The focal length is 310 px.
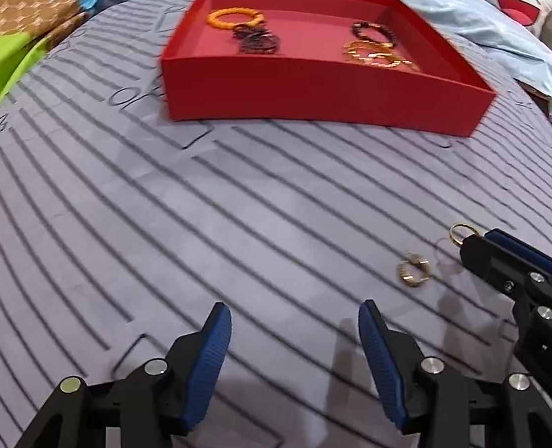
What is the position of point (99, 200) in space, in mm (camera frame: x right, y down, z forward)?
(-105, -14, 160)

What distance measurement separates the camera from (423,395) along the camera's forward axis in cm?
6.5

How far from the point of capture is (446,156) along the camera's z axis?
0.201 m

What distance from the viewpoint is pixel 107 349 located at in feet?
0.390

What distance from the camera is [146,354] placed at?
0.120m

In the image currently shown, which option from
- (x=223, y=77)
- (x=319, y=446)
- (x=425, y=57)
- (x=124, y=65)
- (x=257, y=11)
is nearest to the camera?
(x=319, y=446)

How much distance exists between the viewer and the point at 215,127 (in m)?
0.196

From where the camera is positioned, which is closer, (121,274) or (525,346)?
(525,346)

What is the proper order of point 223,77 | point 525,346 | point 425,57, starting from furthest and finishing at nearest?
point 425,57
point 223,77
point 525,346

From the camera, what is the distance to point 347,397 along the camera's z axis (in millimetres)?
115

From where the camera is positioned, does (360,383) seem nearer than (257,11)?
Yes

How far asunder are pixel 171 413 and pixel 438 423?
64 mm

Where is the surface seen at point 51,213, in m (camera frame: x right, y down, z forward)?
(-0.139, -0.007, 0.153)

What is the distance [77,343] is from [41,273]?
48 millimetres

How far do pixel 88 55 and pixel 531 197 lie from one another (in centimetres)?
46.0

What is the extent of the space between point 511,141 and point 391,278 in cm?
21.4

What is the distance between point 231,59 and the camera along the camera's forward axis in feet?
0.516

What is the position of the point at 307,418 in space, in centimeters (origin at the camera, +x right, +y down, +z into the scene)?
(1.2, 8.2, 11.0)

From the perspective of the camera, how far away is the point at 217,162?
180mm

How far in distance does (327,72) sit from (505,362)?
0.199 metres

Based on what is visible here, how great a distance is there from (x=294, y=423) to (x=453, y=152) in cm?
21.5

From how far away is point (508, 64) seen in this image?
1.514 ft

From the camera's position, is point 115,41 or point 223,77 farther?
point 115,41
